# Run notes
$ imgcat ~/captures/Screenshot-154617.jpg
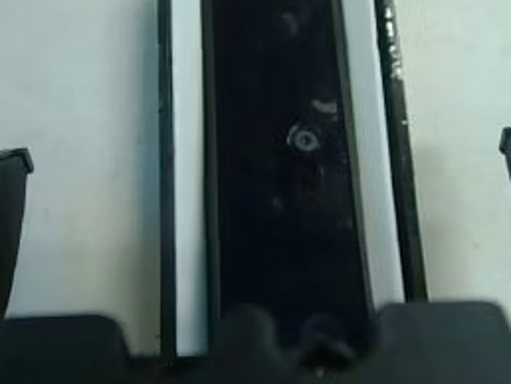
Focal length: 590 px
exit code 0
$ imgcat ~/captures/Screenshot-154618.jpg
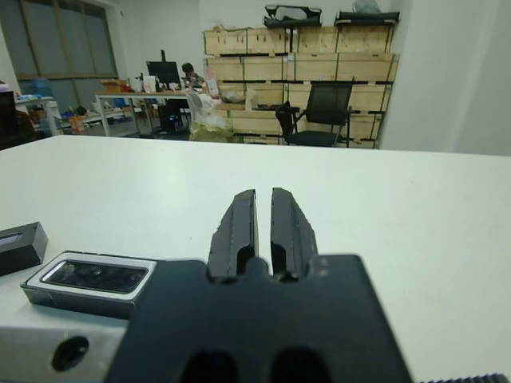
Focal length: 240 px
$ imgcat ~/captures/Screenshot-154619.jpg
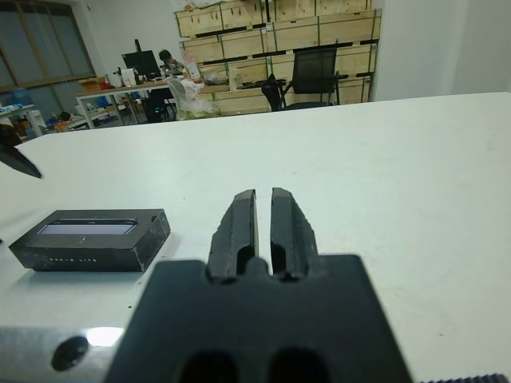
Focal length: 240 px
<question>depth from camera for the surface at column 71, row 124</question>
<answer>about 141 inches</answer>
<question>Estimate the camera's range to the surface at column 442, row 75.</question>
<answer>about 79 inches</answer>
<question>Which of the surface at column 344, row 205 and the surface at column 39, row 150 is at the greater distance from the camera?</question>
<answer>the surface at column 39, row 150</answer>
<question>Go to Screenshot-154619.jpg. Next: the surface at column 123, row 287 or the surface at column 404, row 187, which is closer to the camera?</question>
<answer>the surface at column 123, row 287</answer>
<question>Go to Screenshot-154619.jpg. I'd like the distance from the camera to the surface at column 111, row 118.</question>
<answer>about 160 inches</answer>
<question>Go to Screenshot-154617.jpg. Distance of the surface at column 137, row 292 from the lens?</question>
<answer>about 5 inches</answer>
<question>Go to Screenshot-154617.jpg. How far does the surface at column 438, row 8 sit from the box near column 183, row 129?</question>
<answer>about 3 inches</answer>
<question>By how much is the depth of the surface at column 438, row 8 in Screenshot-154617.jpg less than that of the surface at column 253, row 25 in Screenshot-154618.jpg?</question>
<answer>100 inches</answer>
